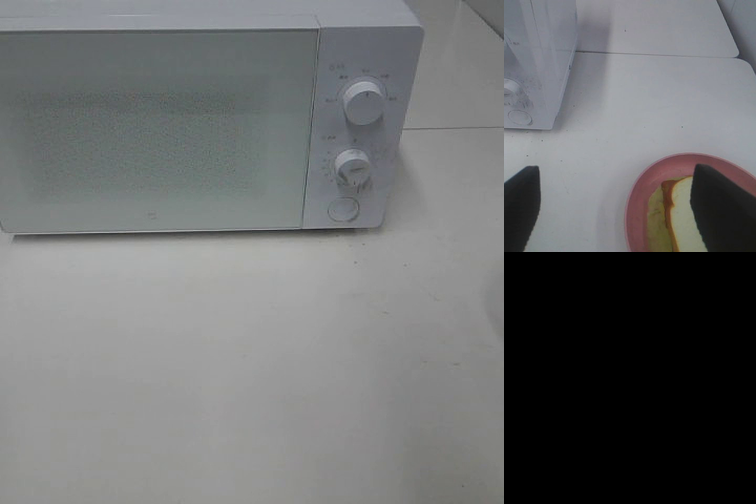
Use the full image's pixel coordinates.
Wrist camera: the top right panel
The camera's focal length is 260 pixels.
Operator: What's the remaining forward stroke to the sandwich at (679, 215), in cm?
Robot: 14.5 cm
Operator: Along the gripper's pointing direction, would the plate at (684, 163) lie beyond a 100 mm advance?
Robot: yes
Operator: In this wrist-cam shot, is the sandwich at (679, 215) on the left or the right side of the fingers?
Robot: right
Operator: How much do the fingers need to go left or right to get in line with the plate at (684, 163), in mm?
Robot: right by 108 mm
